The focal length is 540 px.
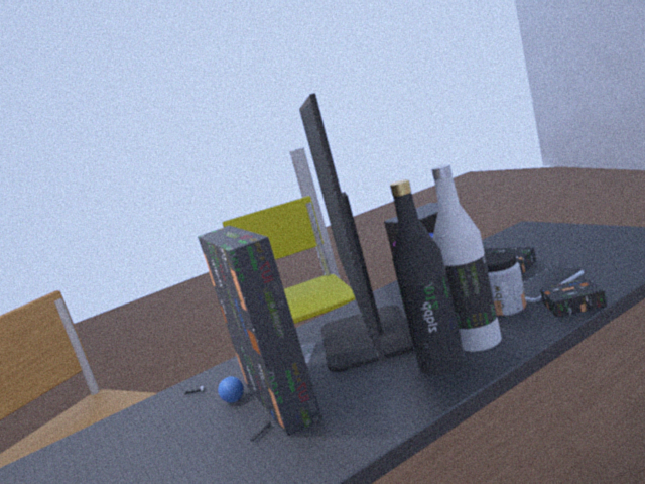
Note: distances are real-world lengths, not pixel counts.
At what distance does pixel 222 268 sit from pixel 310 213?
5.552 feet

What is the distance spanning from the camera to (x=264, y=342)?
750mm

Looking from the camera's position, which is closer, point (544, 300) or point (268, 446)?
point (268, 446)

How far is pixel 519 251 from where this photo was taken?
1171 mm

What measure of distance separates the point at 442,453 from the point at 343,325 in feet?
3.20

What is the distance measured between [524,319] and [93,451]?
2.489 ft

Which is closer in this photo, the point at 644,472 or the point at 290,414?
the point at 290,414

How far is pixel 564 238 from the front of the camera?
4.175ft

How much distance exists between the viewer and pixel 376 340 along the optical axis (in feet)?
2.37

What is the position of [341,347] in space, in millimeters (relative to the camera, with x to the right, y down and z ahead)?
(35, 195, 999)

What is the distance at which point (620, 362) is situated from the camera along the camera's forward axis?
80.27 inches

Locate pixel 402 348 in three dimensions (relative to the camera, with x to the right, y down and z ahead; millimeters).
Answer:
(138, 184, 927)

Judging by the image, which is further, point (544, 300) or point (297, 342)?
point (544, 300)

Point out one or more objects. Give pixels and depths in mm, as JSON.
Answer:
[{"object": "box", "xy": [261, 325], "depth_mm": 745}, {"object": "phone", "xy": [548, 279], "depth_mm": 1044}, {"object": "bottle", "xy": [424, 289], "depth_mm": 795}]

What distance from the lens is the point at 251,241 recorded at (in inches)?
28.95

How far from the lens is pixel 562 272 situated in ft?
3.47

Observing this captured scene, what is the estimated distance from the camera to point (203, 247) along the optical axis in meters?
0.89

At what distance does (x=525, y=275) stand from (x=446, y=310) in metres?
0.39
